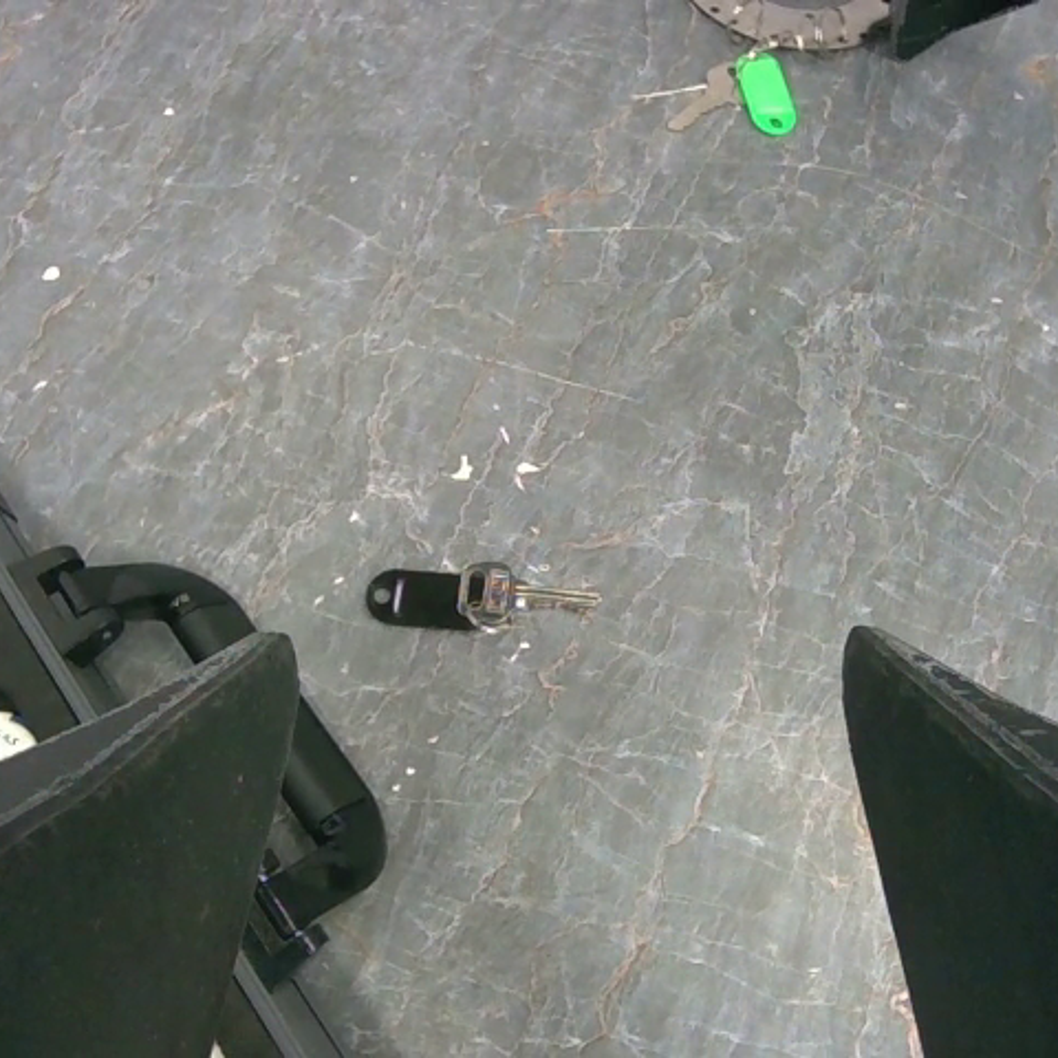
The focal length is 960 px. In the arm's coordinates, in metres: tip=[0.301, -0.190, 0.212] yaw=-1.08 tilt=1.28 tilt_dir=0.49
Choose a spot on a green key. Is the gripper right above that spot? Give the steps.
Green key: at (765, 98)
Going straight down, the gripper lands at: (572, 806)
Offset right in the picture ≈ 0.095 m
Offset up in the picture ≈ 0.324 m
Picture right, in the arm's axes = (cos(yaw), sin(yaw)) = (cos(-1.08), sin(-1.08)) = (0.471, -0.882)
Picture up, in the arm's axes = (-sin(yaw), cos(yaw)) = (0.882, 0.471)
Move = offset right × picture right + offset up × picture up = 0.095 × (0.471, -0.882) + 0.324 × (0.882, 0.471) = (0.331, 0.069) m
Target = tip + move = (0.301, -0.190) + (0.331, 0.069) = (0.632, -0.121) m
Length of the move = √(0.331² + 0.069²) = 0.338 m
Lined up (within 0.02 m)? 0.338 ≥ 0.02, so no
